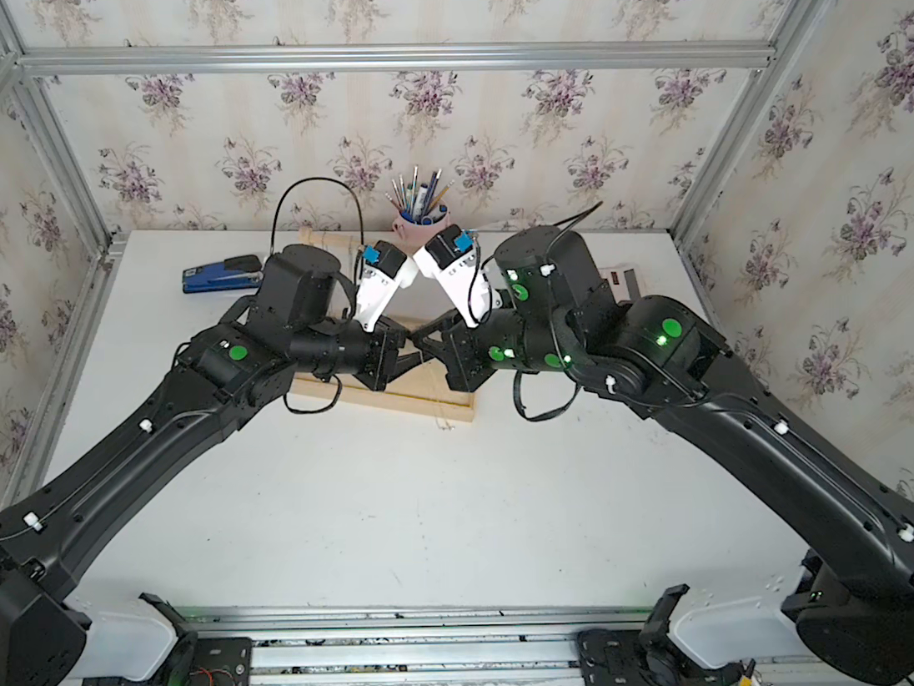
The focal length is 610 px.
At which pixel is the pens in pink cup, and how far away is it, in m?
(419, 203), 1.137 m
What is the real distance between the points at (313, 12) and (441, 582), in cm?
84.9
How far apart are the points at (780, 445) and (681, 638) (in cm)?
33.1
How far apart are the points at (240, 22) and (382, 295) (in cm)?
57.6
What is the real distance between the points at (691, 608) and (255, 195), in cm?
94.7
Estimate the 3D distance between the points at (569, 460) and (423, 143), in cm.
60.4
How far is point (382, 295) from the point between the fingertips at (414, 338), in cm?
6.6
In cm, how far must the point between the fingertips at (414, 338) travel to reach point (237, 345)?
20.4
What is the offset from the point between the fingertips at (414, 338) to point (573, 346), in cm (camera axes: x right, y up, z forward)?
11.2, 0.7, -18.6
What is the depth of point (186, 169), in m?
1.145
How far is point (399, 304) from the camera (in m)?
0.632
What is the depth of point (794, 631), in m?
0.466
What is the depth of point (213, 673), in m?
0.739
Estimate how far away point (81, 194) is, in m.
1.144
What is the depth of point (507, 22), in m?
0.957
